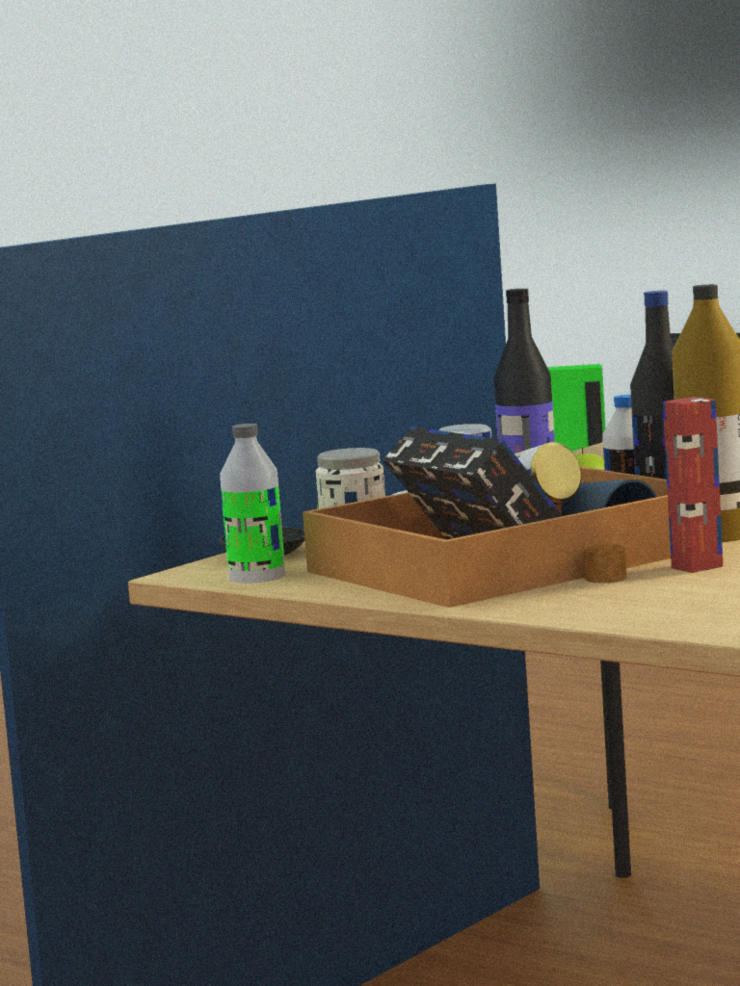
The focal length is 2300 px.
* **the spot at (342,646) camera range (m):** 3.52
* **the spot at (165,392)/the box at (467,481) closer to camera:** box at (467,481)
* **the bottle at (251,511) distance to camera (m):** 2.75
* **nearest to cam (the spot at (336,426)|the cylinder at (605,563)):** cylinder at (605,563)
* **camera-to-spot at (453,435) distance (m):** 2.74
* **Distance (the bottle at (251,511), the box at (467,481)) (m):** 0.27
